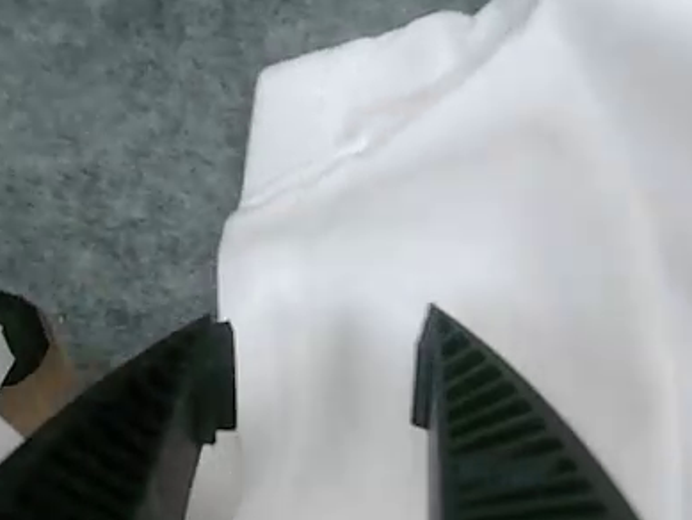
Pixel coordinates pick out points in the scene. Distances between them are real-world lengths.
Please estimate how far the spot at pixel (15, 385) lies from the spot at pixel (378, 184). 87 mm.
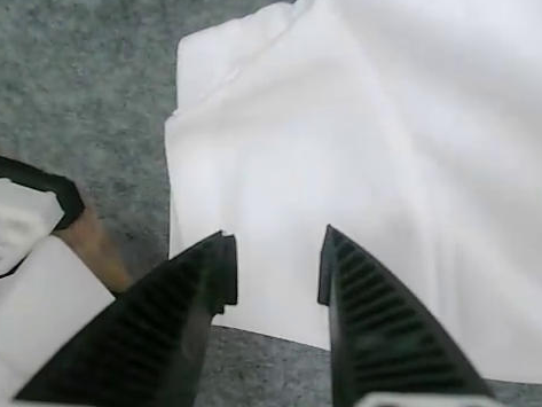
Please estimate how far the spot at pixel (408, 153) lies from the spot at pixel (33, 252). 121 mm.
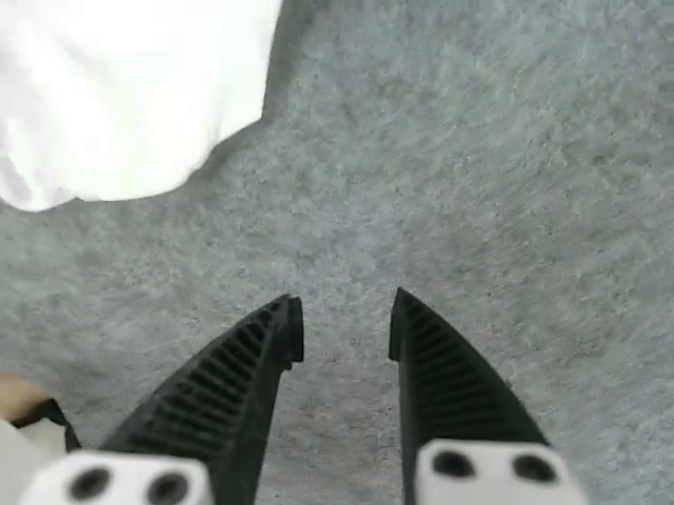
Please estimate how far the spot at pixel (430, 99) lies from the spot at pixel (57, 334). 166 mm.
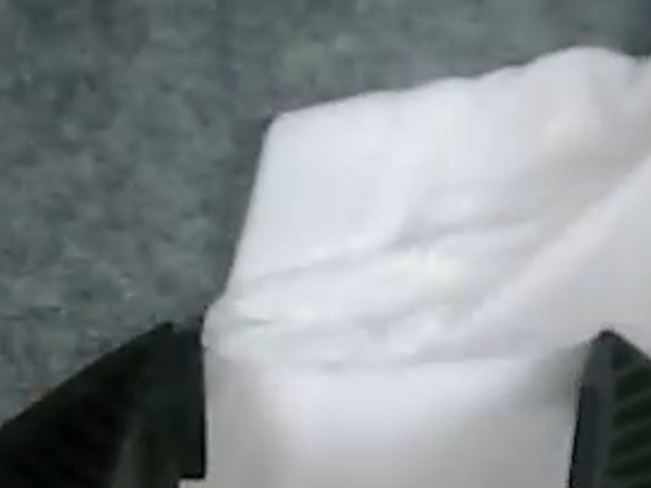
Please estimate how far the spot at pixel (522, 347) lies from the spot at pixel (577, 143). 25 mm.
